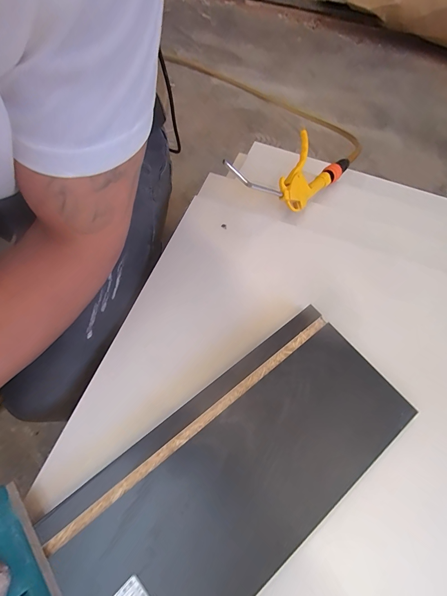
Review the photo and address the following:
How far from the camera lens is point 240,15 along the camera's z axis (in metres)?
1.158

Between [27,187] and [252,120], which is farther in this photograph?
[252,120]

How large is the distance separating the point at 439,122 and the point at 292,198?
0.884 metres

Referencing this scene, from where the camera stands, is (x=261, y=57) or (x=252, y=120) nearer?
(x=252, y=120)

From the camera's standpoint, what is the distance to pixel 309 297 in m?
0.366

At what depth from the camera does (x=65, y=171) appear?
206mm

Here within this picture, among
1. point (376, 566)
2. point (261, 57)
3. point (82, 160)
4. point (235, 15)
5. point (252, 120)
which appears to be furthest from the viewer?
point (235, 15)

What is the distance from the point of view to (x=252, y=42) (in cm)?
107.6

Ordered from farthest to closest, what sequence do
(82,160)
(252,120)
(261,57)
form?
(261,57), (252,120), (82,160)

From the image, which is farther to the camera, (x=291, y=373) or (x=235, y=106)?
(x=235, y=106)

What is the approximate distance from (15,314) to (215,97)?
938 millimetres

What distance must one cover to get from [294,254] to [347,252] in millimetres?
71

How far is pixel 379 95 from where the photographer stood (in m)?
1.013

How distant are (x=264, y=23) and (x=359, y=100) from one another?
20.49 inches

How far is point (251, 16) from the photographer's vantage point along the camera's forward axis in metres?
1.161

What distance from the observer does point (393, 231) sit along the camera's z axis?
0.431 metres

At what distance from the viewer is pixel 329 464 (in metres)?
0.288

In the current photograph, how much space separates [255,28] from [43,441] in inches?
57.91

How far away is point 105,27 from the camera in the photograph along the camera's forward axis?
14.5 centimetres

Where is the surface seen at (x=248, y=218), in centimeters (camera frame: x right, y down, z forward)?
(3.6, -11.6, 43.9)

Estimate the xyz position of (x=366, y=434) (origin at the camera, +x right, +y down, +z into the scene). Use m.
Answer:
(0.143, 0.136, 0.301)

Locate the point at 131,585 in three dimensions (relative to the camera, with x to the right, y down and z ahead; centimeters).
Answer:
(-7.3, 22.9, 24.1)

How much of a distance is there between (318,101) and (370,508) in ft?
3.637
